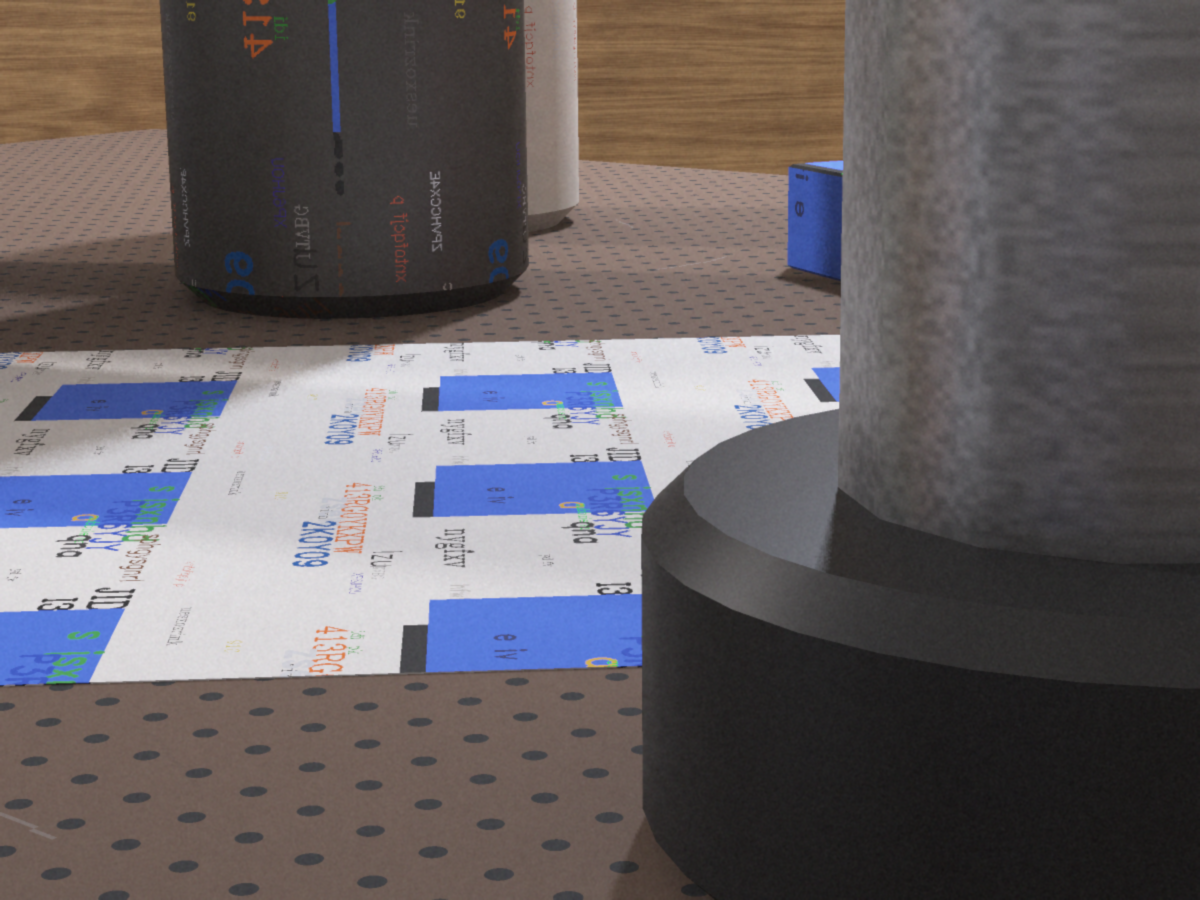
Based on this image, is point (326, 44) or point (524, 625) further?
point (326, 44)

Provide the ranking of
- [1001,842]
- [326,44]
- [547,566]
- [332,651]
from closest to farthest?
[1001,842]
[332,651]
[547,566]
[326,44]

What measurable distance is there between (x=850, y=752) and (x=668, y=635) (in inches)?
0.99

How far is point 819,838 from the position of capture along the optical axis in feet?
0.584

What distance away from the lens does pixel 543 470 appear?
355mm

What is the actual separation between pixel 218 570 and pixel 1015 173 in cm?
15.7

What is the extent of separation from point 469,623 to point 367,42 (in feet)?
0.753

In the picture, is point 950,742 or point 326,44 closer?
point 950,742

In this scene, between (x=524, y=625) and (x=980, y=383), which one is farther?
(x=524, y=625)

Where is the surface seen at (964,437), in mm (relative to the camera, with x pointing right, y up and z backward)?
(31, 1, -184)

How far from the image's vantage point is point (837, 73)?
2.856 m

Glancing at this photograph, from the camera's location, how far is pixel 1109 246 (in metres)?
0.174

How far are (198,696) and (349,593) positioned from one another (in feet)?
0.134

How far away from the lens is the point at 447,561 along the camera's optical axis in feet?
1.000

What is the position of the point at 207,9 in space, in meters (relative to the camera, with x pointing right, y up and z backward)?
(-0.086, 0.097, -0.482)

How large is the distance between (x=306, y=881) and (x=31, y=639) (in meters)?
0.084

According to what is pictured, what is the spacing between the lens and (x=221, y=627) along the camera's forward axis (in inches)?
10.91

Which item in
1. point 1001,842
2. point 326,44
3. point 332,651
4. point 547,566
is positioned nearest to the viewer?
point 1001,842

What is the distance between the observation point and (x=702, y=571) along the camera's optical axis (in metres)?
0.188

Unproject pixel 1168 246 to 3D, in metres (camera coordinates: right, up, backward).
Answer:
(0.045, 0.016, -0.173)

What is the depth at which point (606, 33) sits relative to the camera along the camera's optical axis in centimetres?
280.3

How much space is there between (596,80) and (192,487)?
8.254 feet

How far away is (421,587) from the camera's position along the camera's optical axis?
11.53 inches
